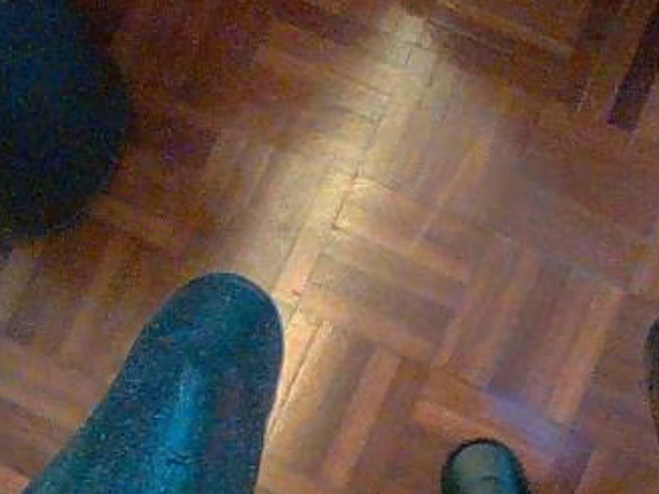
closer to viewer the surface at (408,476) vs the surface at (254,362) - The surface at (254,362).
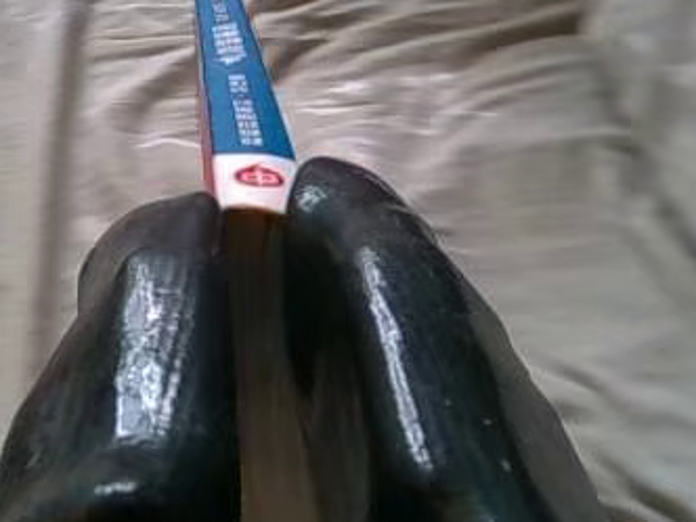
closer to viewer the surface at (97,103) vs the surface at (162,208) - The surface at (162,208).
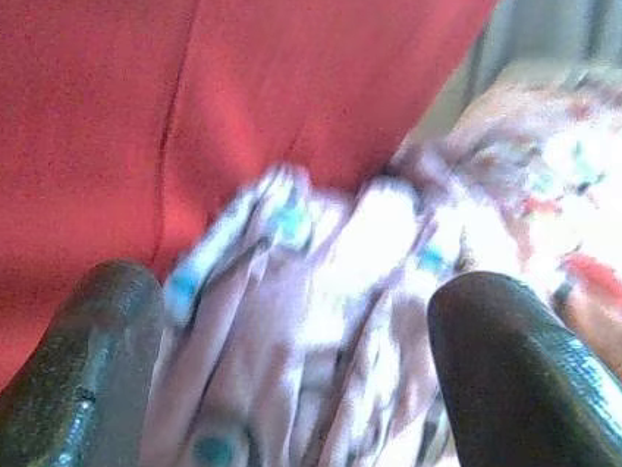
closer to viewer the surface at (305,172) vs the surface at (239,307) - The surface at (239,307).
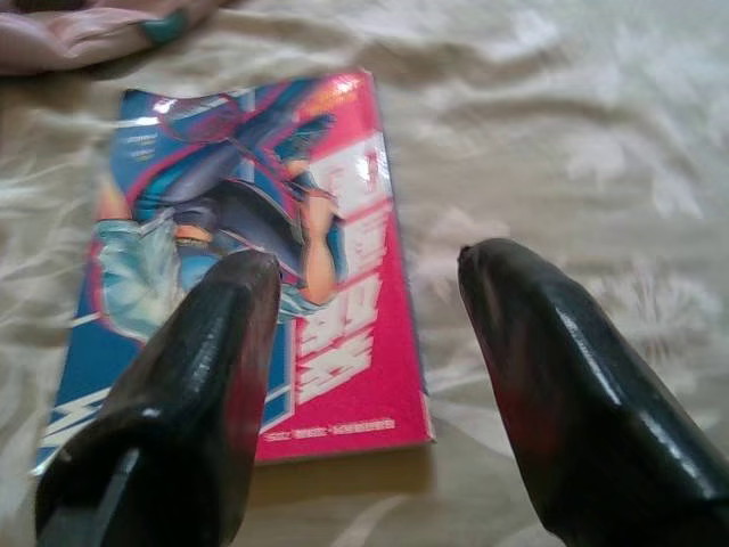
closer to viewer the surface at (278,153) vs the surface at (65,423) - The surface at (65,423).
